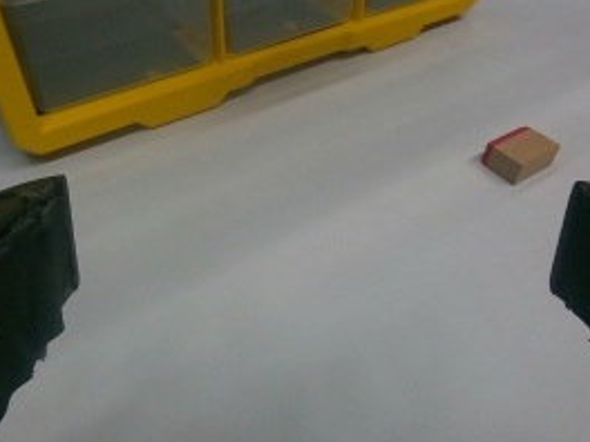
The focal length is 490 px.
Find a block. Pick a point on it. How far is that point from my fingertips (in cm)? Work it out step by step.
Where the fingertips would meet: at (309, 211), depth ~ 11.4 cm
Block: at (519, 152), depth ~ 27.2 cm
Ahead = object depth - fingertip depth = 27.2 - 11.4 = 15.8 cm
Right of the fingertips ~ 13.2 cm
Down from the fingertips ~ -2.2 cm
Straight-line distance = sqrt(ahead**2 + right**2 + down**2) = sqrt(15.8**2 + 13.2**2 + (-2.2)**2) = 20.7 cm
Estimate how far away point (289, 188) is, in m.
0.272
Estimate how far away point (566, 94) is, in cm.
34.5
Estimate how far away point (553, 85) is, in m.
0.355
